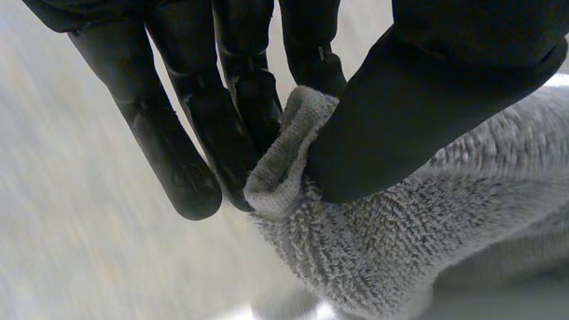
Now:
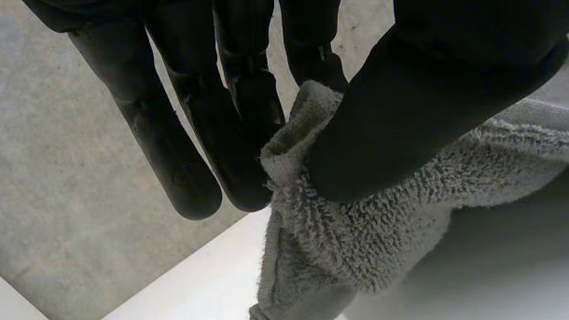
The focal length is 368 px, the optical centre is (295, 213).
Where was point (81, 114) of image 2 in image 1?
[64, 207]
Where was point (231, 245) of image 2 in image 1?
out of view
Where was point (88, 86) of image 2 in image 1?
[79, 181]
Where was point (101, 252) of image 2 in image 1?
out of view
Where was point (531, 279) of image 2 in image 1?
out of view
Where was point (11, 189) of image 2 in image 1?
out of view
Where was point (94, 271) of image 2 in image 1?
out of view
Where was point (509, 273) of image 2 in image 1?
out of view
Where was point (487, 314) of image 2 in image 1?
out of view
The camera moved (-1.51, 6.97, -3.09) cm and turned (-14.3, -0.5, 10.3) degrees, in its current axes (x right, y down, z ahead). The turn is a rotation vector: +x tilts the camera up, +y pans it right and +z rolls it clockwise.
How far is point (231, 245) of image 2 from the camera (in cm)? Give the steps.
Match in image 1: out of view, so can't triangulate
Depth by eye ~ 57.1 cm
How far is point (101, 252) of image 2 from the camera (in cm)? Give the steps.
Match in image 1: out of view, so can't triangulate
Depth by eye ~ 59.7 cm
